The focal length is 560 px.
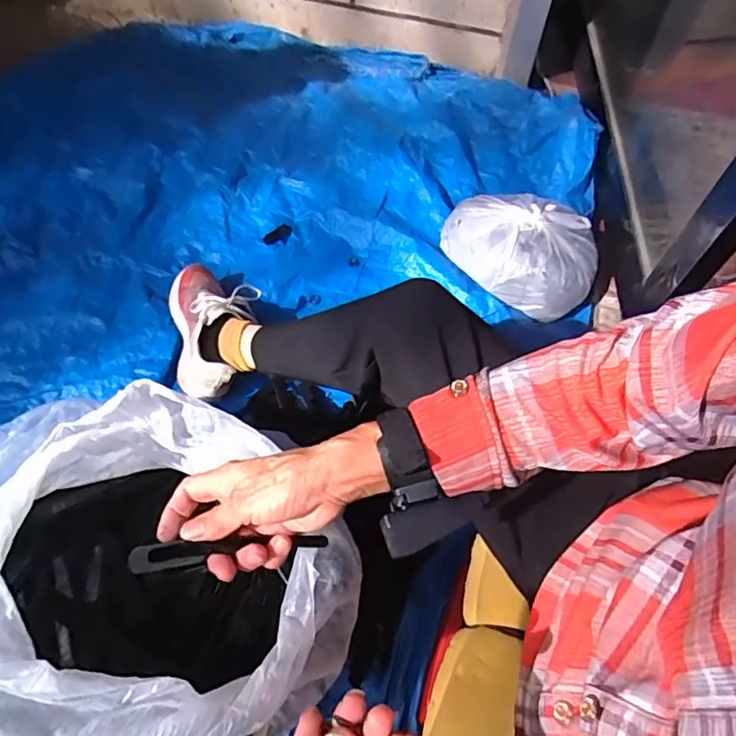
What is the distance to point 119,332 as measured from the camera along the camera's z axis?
3.133ft

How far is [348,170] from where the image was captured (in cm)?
112.9

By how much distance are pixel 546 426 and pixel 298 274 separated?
0.758 meters

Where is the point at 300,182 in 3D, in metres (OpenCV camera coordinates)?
(-0.135, -0.373, 1.120)

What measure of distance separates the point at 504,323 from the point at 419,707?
1.932 ft

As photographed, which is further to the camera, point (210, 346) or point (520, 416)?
point (210, 346)

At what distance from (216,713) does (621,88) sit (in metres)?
1.534

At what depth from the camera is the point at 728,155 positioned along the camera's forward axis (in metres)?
1.217

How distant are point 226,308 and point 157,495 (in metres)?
0.387

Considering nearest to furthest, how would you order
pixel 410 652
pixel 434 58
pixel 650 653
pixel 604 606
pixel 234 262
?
1. pixel 650 653
2. pixel 604 606
3. pixel 410 652
4. pixel 234 262
5. pixel 434 58

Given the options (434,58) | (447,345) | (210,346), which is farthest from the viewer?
(434,58)

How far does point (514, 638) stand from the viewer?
49.5cm

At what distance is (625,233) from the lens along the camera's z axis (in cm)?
100.1

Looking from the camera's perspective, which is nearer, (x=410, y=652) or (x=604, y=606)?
(x=604, y=606)

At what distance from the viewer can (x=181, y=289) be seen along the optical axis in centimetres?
90.9

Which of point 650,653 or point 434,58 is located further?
point 434,58

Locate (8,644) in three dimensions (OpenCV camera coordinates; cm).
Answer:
(-24.6, 18.9, 38.1)

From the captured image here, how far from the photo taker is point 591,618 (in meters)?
0.358

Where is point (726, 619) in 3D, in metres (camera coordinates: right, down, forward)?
(0.134, 0.094, 0.208)

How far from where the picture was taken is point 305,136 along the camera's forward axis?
3.860ft

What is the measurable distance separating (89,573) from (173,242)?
2.394 feet

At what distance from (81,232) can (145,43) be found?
487 mm

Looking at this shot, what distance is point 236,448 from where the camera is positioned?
48.3cm
